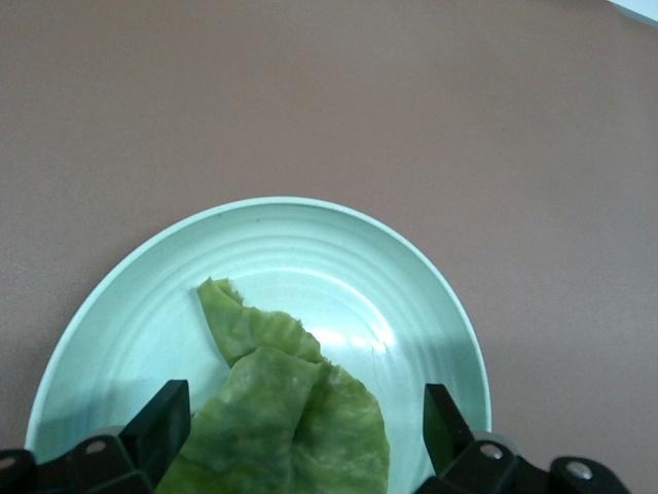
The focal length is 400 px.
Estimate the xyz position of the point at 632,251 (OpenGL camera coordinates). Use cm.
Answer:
(23.8, 0.0, -31.2)

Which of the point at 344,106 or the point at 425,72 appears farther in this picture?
the point at 425,72

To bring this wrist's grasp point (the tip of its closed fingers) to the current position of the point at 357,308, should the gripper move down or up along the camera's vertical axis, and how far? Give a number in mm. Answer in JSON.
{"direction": "up", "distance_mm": 32}

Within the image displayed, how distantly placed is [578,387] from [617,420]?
40 millimetres

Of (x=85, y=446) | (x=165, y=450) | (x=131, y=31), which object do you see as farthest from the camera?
(x=131, y=31)

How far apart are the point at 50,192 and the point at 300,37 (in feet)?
0.537

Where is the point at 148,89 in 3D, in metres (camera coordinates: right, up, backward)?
(-0.094, 0.083, -0.203)

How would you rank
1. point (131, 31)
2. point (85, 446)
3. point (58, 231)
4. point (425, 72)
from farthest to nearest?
point (425, 72) → point (131, 31) → point (58, 231) → point (85, 446)

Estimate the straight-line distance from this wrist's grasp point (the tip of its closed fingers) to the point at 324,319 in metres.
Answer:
0.049

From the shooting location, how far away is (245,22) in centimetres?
23.2

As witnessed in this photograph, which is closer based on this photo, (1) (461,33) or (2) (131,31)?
(2) (131,31)

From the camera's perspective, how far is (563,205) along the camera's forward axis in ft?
0.969

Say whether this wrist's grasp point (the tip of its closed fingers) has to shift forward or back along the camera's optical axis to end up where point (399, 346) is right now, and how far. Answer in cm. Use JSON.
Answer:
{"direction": "forward", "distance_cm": 4.6}

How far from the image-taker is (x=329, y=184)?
0.751ft

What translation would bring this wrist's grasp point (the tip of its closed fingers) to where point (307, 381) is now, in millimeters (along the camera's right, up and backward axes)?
(0, 7, -5)

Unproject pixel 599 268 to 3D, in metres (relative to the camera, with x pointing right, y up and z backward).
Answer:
(0.200, -0.012, -0.295)

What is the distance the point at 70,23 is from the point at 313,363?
20.4 centimetres

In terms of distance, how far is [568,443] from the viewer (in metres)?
0.250

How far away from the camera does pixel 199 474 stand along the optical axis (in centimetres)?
15.5

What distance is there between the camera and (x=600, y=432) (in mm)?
262

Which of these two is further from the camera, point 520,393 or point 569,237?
point 569,237

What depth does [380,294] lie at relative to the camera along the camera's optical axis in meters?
0.211

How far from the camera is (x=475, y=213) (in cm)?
26.3

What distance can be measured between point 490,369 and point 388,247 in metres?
0.105

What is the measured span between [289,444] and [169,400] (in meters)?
0.056

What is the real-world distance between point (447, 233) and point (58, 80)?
8.82 inches

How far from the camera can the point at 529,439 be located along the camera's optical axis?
0.240m
